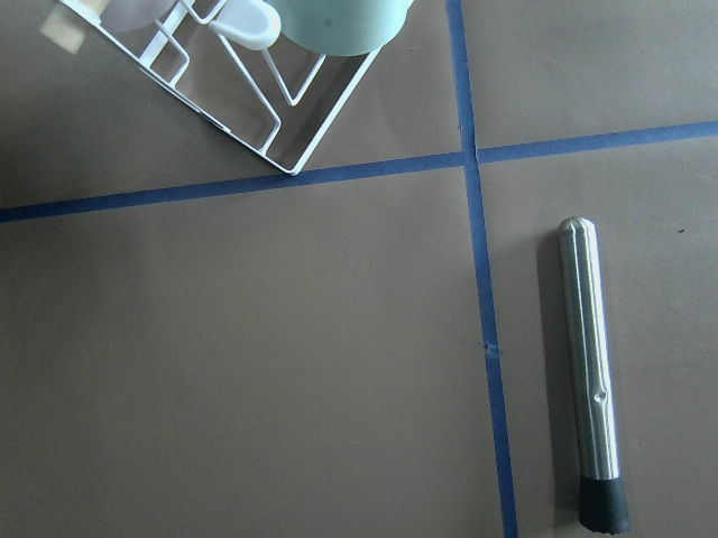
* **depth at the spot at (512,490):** 36.7 centimeters
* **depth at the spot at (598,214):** 35.6 centimeters
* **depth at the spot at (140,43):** 36.0 centimeters
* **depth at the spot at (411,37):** 35.8 centimeters
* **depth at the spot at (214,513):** 37.7 centimeters
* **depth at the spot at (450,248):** 36.3 centimeters
